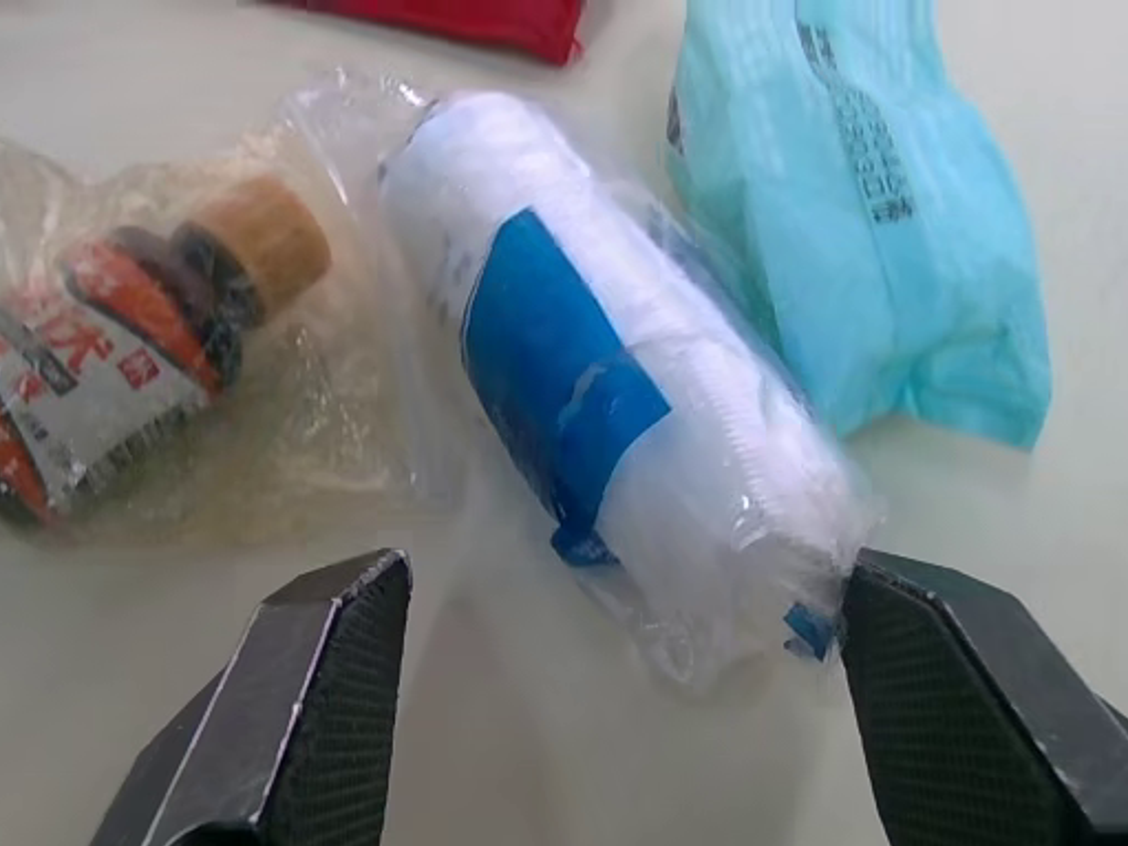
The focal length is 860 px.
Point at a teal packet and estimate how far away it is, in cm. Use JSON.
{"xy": [853, 199], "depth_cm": 12.8}
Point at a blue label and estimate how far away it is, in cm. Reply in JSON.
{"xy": [552, 354], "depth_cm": 11.1}
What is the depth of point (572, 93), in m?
0.18
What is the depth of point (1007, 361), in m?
0.13
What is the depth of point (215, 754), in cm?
6.3
